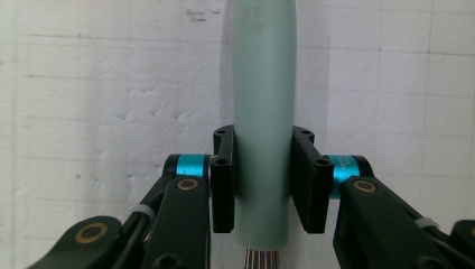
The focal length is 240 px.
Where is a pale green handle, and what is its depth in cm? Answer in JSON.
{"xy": [264, 35], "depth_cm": 7.7}
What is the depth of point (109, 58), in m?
0.12
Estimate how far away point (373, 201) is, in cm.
6.1
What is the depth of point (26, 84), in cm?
11.7
